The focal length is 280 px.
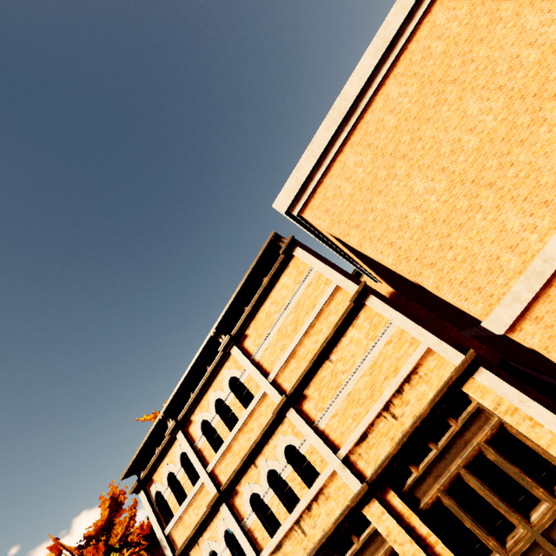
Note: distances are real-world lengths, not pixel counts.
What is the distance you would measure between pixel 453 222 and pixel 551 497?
594 centimetres

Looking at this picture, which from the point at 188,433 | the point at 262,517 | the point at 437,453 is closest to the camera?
the point at 437,453

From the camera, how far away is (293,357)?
8.55m

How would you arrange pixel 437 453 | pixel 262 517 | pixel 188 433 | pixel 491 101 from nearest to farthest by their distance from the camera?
pixel 437 453
pixel 491 101
pixel 262 517
pixel 188 433

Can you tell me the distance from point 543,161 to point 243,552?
1324cm

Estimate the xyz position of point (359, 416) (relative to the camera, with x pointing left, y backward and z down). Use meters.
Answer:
(-2.13, -7.29, 3.64)

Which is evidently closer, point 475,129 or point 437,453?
point 437,453

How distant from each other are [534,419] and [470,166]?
5.86 meters

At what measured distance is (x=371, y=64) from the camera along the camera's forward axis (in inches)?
343

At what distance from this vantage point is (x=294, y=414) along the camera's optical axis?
8047 millimetres

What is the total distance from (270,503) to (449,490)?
4.82 meters

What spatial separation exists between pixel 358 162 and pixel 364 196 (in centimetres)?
121

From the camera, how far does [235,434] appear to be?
29.8 ft

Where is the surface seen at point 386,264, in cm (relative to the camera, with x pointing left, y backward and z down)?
(-309, -794, -38)

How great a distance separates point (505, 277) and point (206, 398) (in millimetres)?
9605

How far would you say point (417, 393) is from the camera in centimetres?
672

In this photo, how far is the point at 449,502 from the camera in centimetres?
615

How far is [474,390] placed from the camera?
6.17 m

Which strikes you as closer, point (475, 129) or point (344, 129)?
point (475, 129)

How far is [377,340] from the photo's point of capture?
7367mm

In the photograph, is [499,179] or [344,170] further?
[344,170]

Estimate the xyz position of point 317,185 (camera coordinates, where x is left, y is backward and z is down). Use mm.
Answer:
(-1315, -9250, -3079)

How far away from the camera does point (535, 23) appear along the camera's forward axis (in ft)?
22.5
